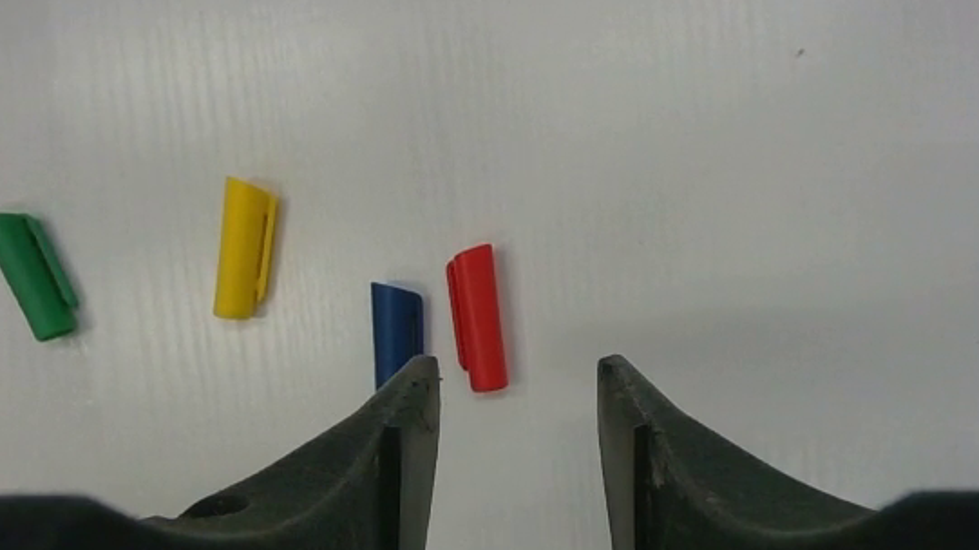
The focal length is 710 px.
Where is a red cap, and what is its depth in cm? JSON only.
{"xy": [471, 281], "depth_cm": 20.2}
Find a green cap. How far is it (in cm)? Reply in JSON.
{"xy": [22, 248], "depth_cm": 21.3}
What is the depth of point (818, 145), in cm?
20.1
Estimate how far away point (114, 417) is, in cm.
22.1
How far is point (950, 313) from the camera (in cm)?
19.9
